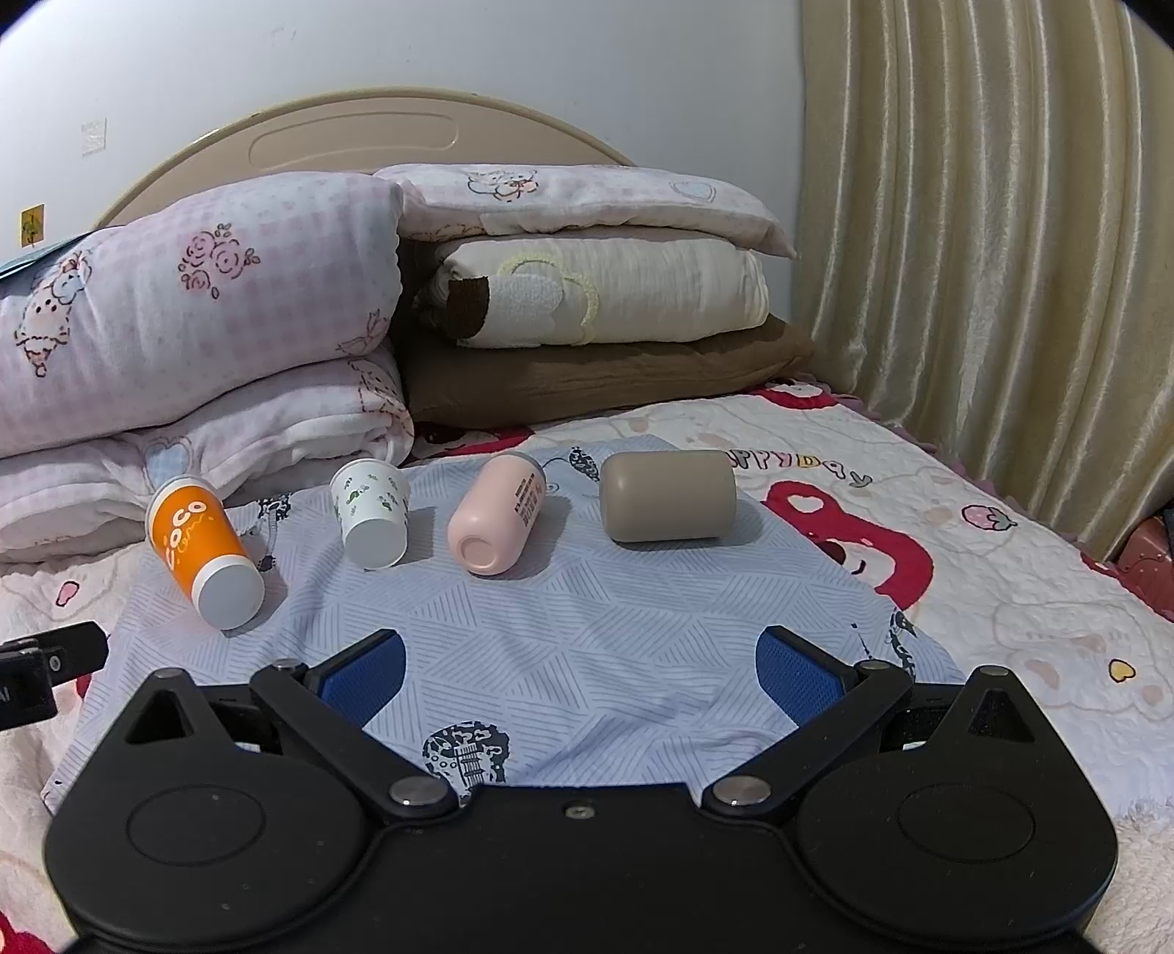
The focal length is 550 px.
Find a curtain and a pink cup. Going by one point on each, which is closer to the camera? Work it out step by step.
Curtain: at (991, 257), depth: about 72.8 cm
Pink cup: at (496, 514), depth: about 41.0 cm
Comparison: 41.0 < 72.8
Closer to the camera: pink cup
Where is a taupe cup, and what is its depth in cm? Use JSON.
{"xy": [668, 496], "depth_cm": 43.5}
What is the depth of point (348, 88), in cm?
74.6
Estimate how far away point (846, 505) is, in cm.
58.4
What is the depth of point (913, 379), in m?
1.045
